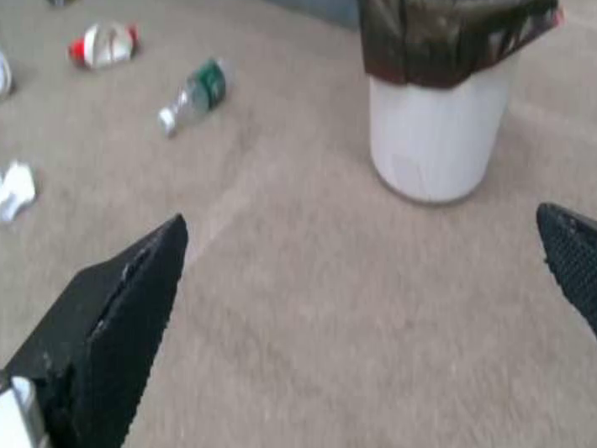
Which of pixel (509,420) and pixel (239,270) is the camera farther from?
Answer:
Pixel (239,270)
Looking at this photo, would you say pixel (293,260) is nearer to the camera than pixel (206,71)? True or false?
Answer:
True
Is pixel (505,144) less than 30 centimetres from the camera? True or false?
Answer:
False
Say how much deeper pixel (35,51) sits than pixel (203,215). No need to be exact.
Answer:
Approximately 38 centimetres
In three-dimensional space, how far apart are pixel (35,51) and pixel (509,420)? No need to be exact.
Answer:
Approximately 112 centimetres
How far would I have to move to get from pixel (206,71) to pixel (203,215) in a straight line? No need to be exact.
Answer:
Approximately 29 centimetres
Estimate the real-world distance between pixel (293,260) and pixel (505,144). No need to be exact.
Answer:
Approximately 42 centimetres
